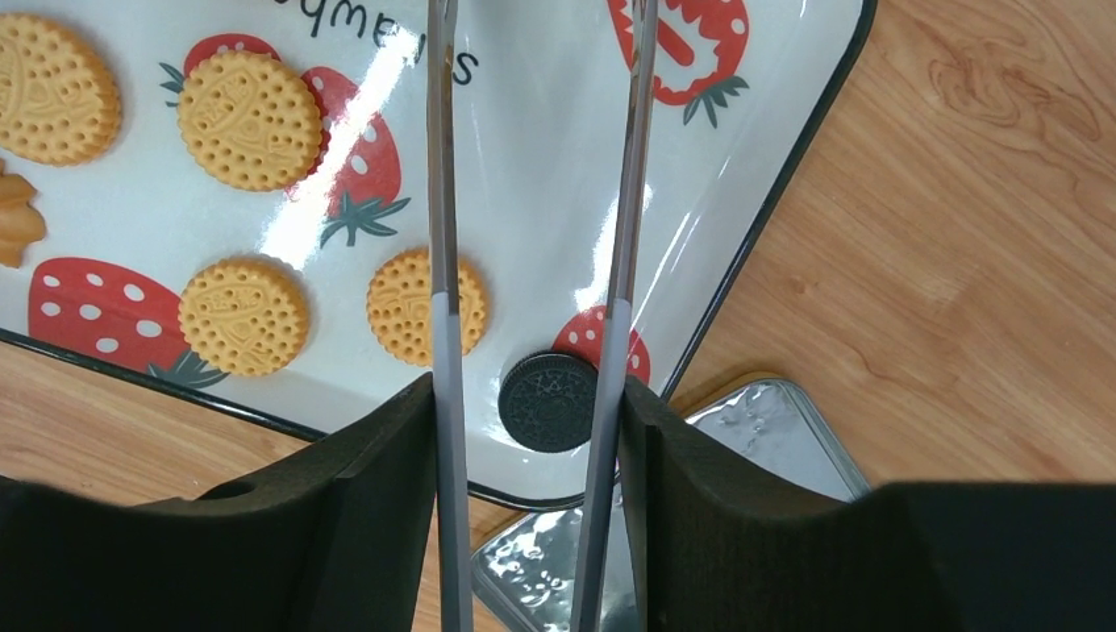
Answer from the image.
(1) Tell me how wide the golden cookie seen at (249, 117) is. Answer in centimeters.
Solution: 4.9 centimeters
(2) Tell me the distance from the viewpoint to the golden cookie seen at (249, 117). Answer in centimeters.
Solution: 19.8 centimeters
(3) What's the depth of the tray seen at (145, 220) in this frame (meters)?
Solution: 0.217 meters
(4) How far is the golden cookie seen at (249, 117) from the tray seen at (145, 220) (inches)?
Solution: 2.5 inches
